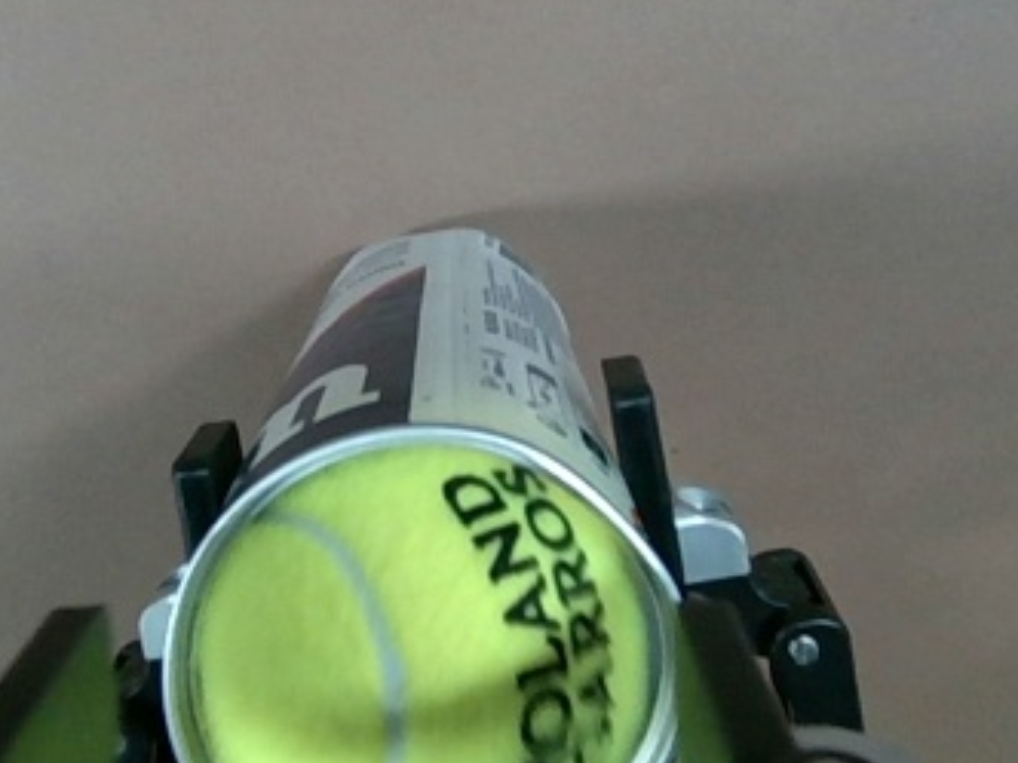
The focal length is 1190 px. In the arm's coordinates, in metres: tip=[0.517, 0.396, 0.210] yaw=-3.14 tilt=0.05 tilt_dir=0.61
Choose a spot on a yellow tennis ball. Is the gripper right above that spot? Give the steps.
Yellow tennis ball: pixel (418, 675)
Going straight down, the gripper lands at: (392, 641)
Gap right in the image: about 0.004 m
Gap up in the image: about -0.004 m
Image right, in the arm's axes = (cos(yaw), sin(yaw)) = (cos(-3.14), sin(-3.14)) = (-1.000, -0.002)
Image up, in the arm's axes = (-sin(yaw), cos(yaw)) = (0.002, -1.000)
Move = gap right * image right + gap up * image up = 0.004 * (-1.000, -0.002) + (-0.004) * (0.002, -1.000) = (-0.004, 0.004) m
Goal = tip + move = (0.517, 0.396) + (-0.004, 0.004) = (0.513, 0.400) m
Distance to move = sqrt((-0.004)^2 + 0.004^2) = 0.006 m
Lined up (within 0.02 m)? 0.006 < 0.02, so yes
